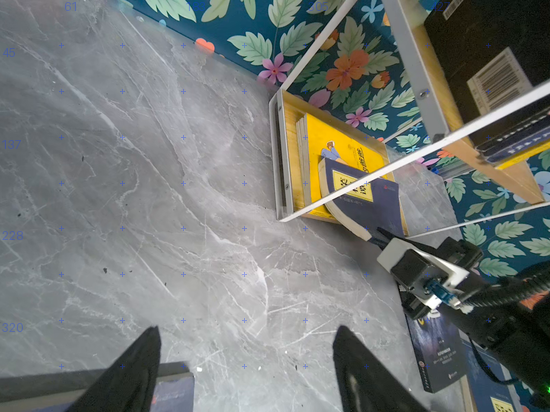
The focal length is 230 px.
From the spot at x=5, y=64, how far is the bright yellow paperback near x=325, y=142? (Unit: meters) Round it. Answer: 0.38
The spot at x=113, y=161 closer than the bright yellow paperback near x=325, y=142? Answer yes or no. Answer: yes
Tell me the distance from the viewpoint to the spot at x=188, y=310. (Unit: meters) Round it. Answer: 0.22
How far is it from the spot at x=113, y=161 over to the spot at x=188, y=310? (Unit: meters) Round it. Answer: 0.16
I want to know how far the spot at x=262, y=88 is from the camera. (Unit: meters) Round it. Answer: 0.41
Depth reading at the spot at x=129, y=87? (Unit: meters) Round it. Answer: 0.26
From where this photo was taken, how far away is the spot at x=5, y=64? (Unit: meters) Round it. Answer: 0.19
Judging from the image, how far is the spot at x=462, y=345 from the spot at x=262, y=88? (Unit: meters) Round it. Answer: 0.61
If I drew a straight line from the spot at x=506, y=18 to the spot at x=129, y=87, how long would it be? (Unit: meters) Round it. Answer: 0.35
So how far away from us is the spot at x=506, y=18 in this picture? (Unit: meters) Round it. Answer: 0.20
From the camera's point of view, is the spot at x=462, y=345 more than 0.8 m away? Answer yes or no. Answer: no
